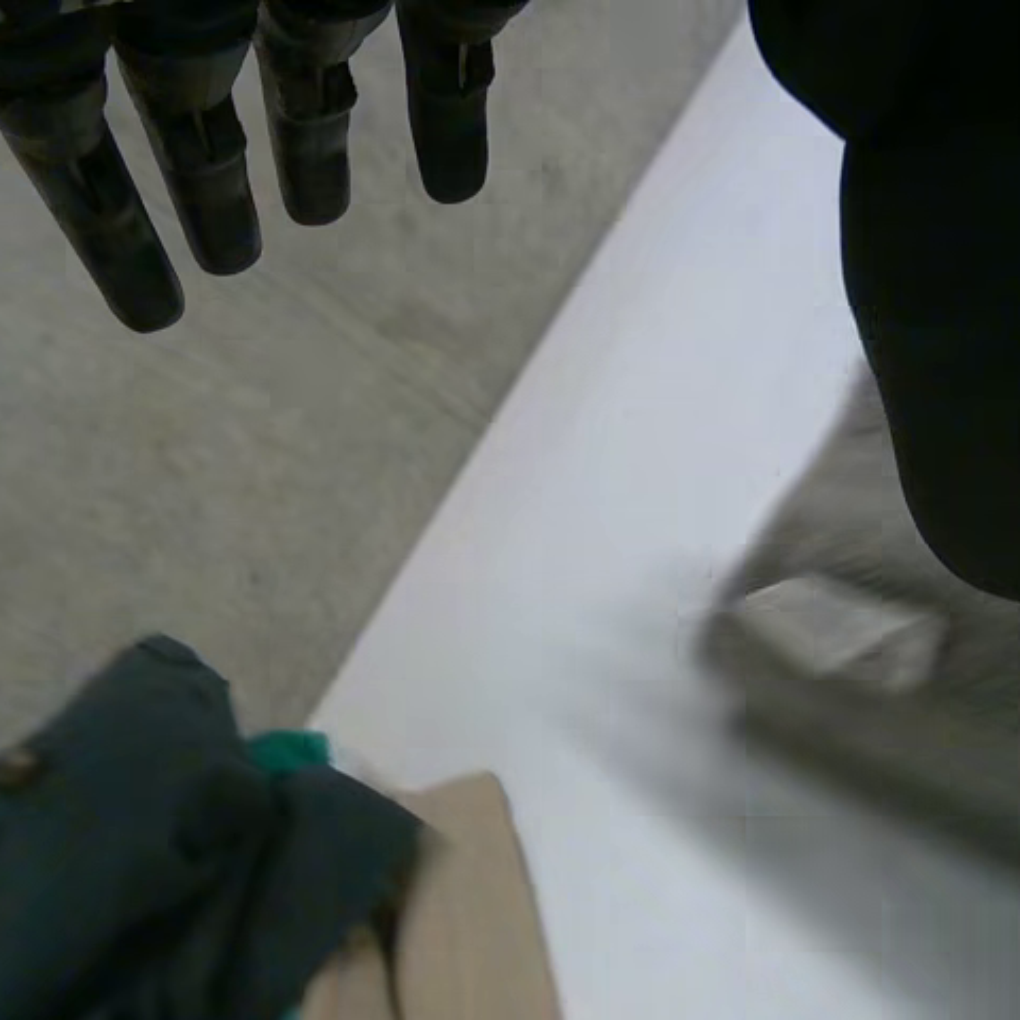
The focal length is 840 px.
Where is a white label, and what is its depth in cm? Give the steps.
Pixel: (836, 632)
Opposite edges: (820, 676), (849, 585)
Size in pixels = sqrt((849 - 820)^2 + (676 - 585)^2) = 96 px
Physical size: about 3.0 cm
Distance from the camera = focal length * physical size / size in pixels = 840 * 3.0 / 96 = 26.2 cm
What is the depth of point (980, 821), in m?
0.185
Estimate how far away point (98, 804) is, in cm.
24.5
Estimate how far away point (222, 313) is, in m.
0.636
